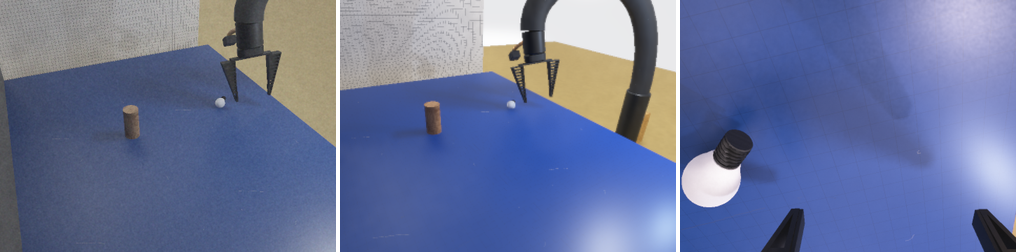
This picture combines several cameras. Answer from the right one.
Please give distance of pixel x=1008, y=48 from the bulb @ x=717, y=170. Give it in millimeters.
146 millimeters
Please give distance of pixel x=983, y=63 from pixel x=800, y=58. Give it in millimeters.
86 millimeters
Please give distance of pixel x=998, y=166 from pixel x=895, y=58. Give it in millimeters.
103 millimeters
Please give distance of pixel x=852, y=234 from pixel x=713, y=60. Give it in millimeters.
149 millimeters
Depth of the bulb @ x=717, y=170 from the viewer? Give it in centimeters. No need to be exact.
15 centimeters
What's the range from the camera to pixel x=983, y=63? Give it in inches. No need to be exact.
6 inches
